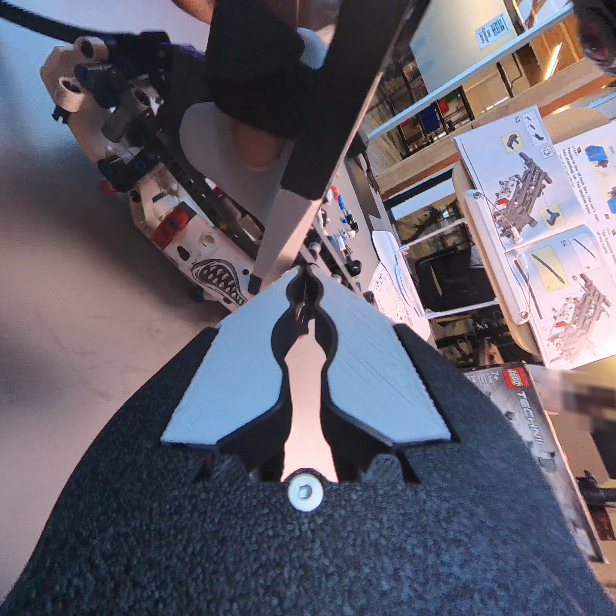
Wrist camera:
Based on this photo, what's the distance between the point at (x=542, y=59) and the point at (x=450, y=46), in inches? approx. 71 inches
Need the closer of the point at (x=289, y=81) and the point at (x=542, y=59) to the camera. the point at (x=289, y=81)
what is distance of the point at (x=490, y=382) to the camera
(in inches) approx. 21 inches
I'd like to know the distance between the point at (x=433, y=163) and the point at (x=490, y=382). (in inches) approx. 92 inches
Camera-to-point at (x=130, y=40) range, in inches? approx. 5 inches
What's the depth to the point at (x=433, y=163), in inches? approx. 92 inches
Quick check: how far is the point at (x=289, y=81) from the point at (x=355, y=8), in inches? approx. 1 inch
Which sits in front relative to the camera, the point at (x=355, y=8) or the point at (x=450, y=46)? the point at (x=355, y=8)
